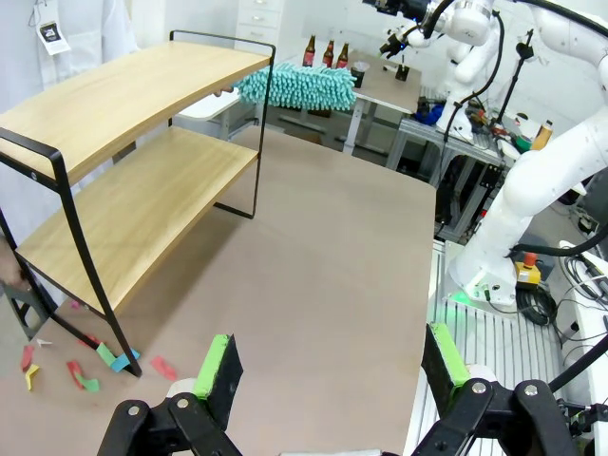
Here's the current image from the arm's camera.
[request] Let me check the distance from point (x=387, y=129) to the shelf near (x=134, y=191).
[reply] The real-world distance between point (x=387, y=129) and the shelf near (x=134, y=191) is approximately 329.6 centimeters.
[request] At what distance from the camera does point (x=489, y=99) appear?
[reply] Looking through the camera, point (x=489, y=99) is about 265.9 centimeters away.
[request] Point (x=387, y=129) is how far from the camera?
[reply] From where the picture was taken, point (x=387, y=129) is about 342.1 centimeters away.
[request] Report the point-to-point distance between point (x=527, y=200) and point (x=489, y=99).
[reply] The real-world distance between point (x=527, y=200) and point (x=489, y=99) is approximately 260.1 centimeters.
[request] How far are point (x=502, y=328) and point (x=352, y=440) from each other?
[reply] distance from point (x=502, y=328) to point (x=352, y=440) is roughly 58.9 centimeters
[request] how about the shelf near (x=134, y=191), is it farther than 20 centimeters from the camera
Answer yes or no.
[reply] yes
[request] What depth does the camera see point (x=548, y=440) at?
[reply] Judging by eye, point (x=548, y=440) is 6.1 centimeters from the camera.
